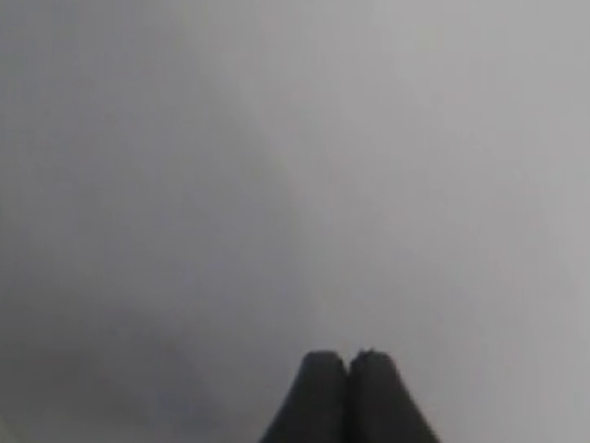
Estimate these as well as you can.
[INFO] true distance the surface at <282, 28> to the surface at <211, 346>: 5 centimeters
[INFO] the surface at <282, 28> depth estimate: 13 centimeters
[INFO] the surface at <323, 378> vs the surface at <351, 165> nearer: The surface at <323, 378>
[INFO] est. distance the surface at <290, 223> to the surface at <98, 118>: 4 centimeters
